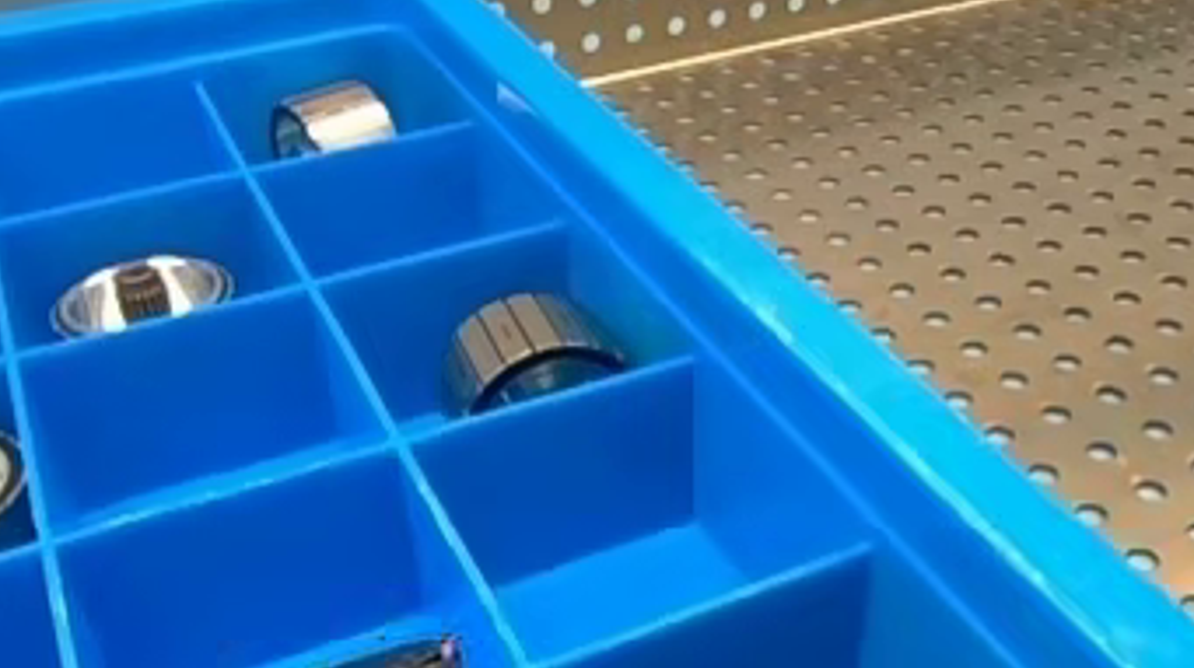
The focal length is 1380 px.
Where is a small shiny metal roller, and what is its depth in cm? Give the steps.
Pixel: (330, 120)
Opposite edges: (271, 129), (388, 106)
Size in pixels = sqrt((388 - 271)**2 + (129 - 106)**2) = 119 px
True size ~ 2.8 cm
Depth = focal length * true size / size in pixels = 1380 * 2.8 / 119 = 32.5 cm
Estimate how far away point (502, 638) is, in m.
0.177
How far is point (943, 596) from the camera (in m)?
0.177
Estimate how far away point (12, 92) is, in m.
0.303
